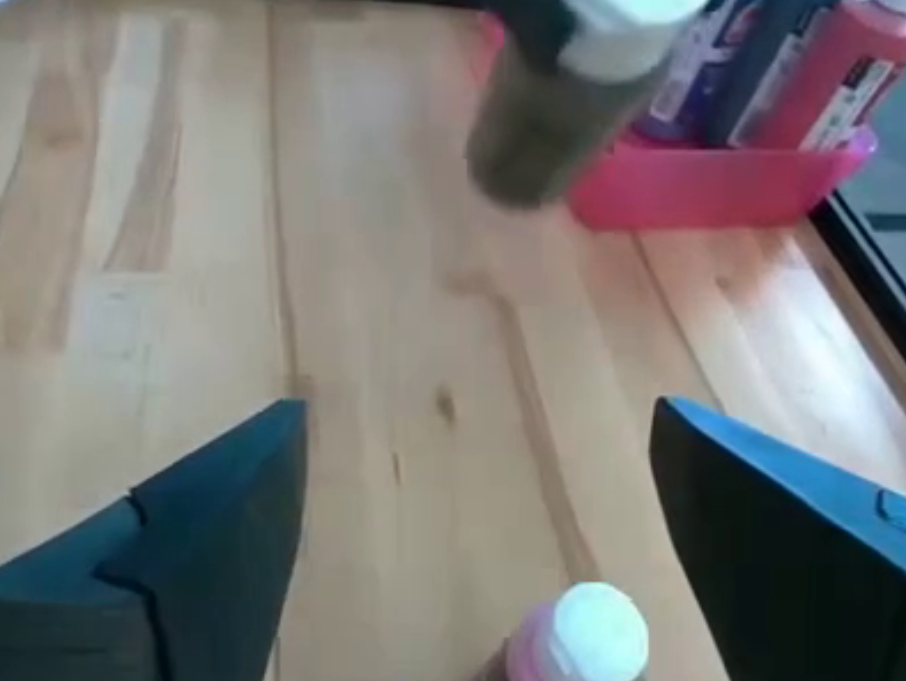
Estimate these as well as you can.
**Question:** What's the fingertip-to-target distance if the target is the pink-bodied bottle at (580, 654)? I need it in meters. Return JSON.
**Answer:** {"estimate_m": 0.112}

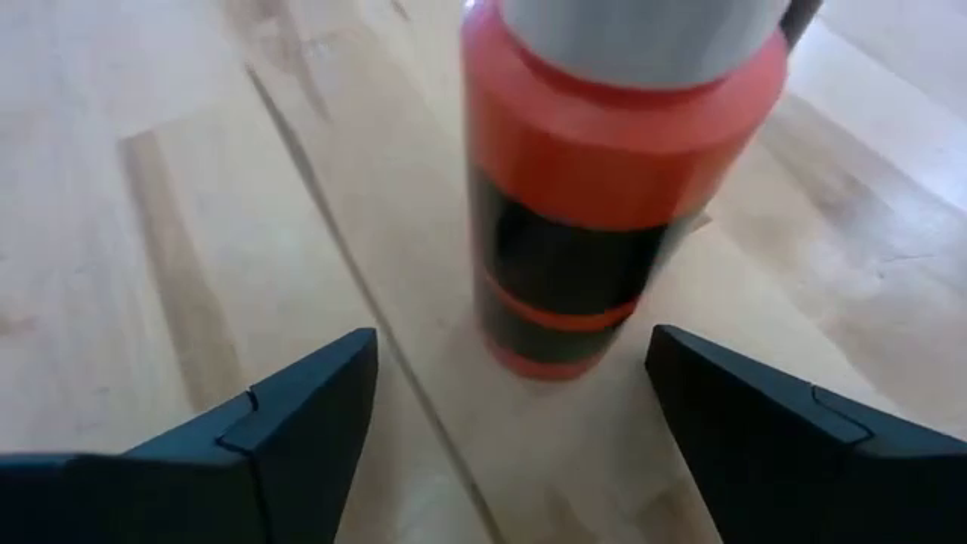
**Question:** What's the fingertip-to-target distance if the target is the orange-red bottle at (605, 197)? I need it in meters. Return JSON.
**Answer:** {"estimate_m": 0.066}

